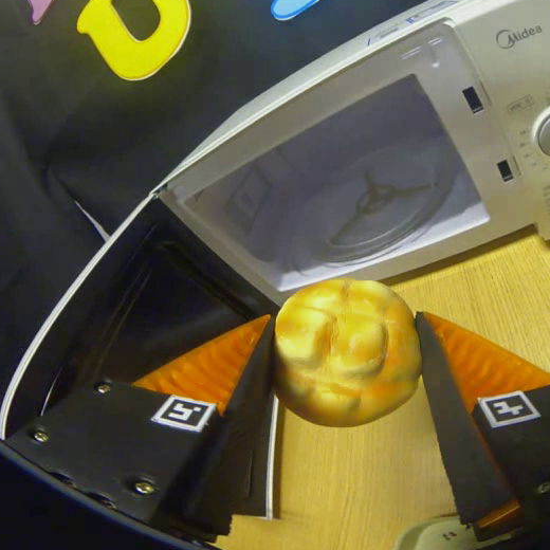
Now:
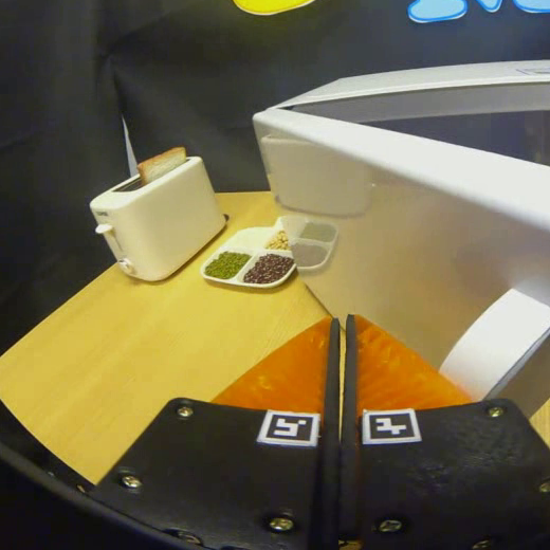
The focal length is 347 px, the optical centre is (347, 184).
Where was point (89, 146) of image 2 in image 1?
[74, 252]
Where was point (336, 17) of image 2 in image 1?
[212, 49]
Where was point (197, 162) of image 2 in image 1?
hidden
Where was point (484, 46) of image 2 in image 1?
[361, 13]
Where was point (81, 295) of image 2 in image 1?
hidden
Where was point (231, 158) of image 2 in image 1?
hidden
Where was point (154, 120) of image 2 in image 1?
[115, 205]
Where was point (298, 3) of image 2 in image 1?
[171, 52]
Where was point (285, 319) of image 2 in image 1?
hidden
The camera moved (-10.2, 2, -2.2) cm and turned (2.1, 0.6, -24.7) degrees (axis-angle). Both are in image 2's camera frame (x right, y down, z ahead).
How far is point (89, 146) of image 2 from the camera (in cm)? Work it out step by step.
In image 1: (74, 252)
Lens distortion: too large to triangulate
Depth by eye ≈ 71.6 cm
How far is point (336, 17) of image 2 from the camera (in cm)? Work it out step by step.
In image 1: (212, 49)
Lens distortion: too large to triangulate
Depth by eye ≈ 60.7 cm
